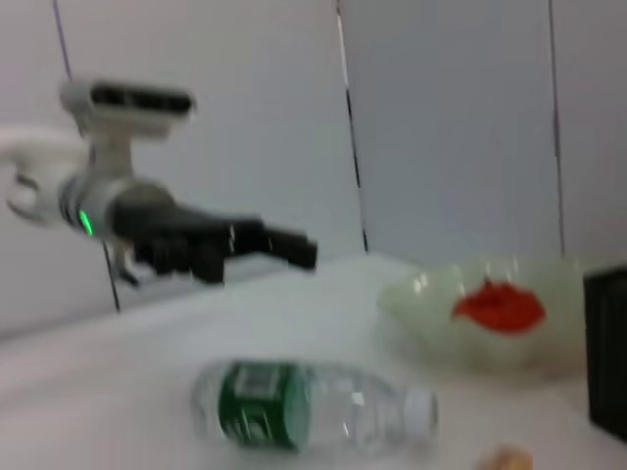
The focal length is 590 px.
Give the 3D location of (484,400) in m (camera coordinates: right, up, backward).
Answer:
(0.126, -0.127, -0.460)

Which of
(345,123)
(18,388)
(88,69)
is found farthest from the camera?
(345,123)

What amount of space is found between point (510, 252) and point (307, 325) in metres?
0.256

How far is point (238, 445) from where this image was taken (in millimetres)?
441

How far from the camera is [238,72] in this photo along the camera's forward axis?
2.872 feet

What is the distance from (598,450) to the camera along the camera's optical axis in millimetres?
378

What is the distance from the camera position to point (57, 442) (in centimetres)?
48.1

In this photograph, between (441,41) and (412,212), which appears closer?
(441,41)

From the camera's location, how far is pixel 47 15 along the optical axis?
2.524ft

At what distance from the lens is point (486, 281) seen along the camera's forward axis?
54.0cm

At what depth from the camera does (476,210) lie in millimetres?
742

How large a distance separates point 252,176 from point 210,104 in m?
0.123

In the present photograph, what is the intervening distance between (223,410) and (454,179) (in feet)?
1.521

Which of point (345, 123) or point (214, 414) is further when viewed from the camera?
point (345, 123)

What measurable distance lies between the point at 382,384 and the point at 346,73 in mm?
636

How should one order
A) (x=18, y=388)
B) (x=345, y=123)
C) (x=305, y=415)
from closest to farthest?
(x=305, y=415) → (x=18, y=388) → (x=345, y=123)

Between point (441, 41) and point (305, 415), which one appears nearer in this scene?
point (305, 415)

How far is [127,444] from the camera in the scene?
0.463 meters

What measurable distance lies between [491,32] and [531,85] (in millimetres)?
81

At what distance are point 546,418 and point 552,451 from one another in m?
0.042

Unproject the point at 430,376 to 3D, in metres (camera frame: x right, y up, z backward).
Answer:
(0.095, -0.121, -0.513)

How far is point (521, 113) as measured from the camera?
25.43 inches

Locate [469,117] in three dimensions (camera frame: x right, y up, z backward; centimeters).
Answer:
(18.0, 14.4, -71.8)
